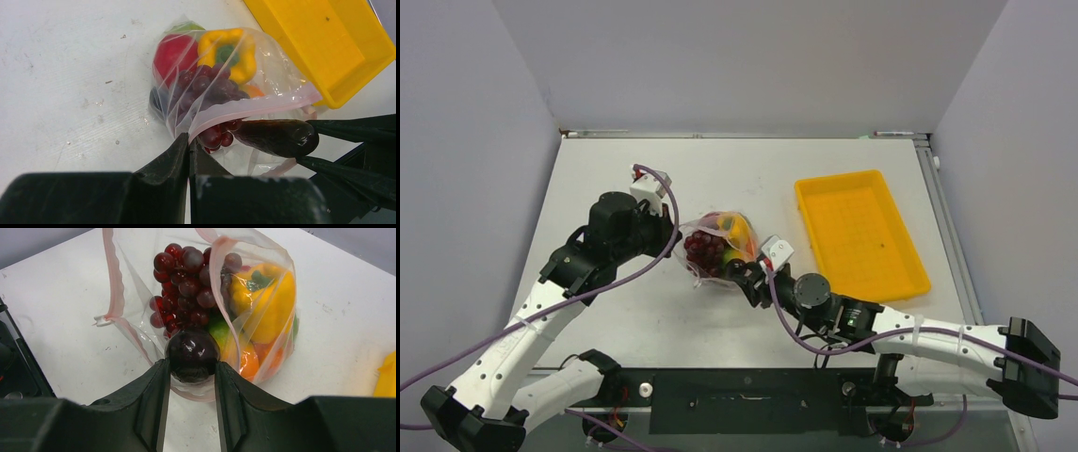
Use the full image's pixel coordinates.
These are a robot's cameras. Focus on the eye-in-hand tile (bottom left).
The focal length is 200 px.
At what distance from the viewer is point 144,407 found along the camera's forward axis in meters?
0.073

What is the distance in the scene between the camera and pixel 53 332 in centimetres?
39.0

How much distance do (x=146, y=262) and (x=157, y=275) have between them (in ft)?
1.098

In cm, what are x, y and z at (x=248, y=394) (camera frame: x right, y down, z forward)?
(2.1, 2.3, 8.4)

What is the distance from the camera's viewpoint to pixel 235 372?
11.5cm

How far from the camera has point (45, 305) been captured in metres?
0.424

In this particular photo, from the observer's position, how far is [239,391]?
0.087 metres

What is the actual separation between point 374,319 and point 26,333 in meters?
0.690

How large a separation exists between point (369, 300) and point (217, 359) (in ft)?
1.537

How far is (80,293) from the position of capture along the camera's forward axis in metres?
0.441

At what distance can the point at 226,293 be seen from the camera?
0.649 ft

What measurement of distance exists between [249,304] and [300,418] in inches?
6.72

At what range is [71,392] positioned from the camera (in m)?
0.330

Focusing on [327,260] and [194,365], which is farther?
[327,260]

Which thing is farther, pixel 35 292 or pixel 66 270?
pixel 66 270

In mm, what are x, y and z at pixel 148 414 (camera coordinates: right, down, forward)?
(-19, 29, 79)
